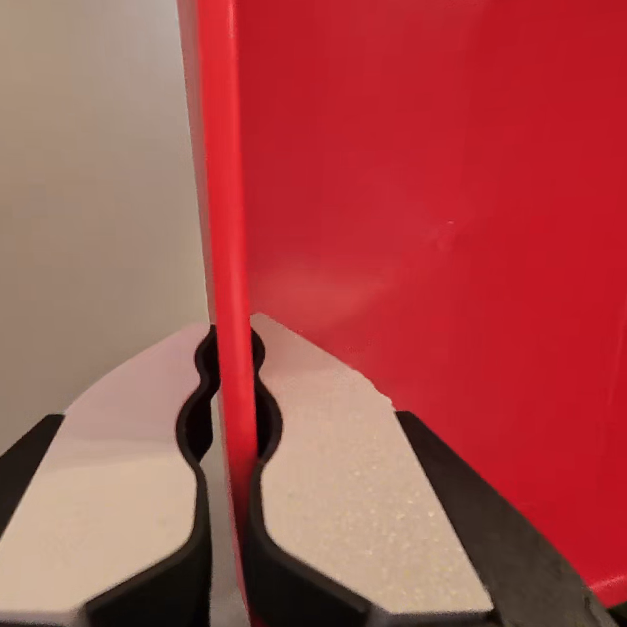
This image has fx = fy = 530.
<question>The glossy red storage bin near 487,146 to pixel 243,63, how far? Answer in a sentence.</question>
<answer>That's roughly 0.089 m.</answer>
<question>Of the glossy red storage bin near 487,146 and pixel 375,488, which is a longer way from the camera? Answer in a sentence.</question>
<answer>I'd go with the glossy red storage bin near 487,146.</answer>
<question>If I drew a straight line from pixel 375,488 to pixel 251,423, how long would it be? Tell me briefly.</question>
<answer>Straight line: 0.026 m.</answer>
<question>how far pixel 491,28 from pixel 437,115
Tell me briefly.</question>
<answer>Estimated: 0.030 m.</answer>
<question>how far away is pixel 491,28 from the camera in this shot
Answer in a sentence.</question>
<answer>That's 0.189 m.</answer>
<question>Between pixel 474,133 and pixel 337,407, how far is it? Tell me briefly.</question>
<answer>About 0.134 m apart.</answer>
